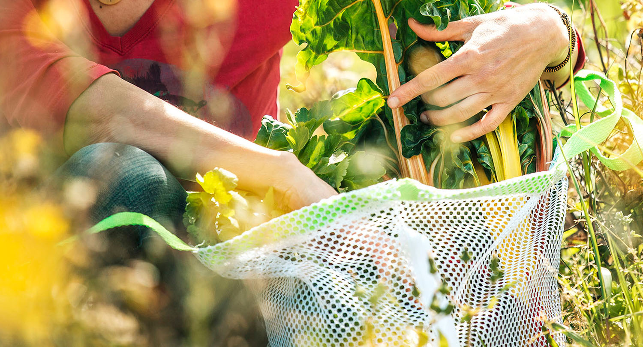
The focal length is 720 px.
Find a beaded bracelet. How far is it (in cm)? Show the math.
Pixel: (571, 38)
Opposite edges: (561, 68), (566, 13)
Apparent size = √((566 − 561)² + (68 − 13)²) = 55 px
Actual size ≈ 5.5 cm
Depth = focal length × actual size ÷ apparent size = 720 × 5.5 ÷ 55 = 72.0 cm
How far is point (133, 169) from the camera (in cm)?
54.5
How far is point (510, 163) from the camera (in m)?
0.664
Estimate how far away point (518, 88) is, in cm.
65.8
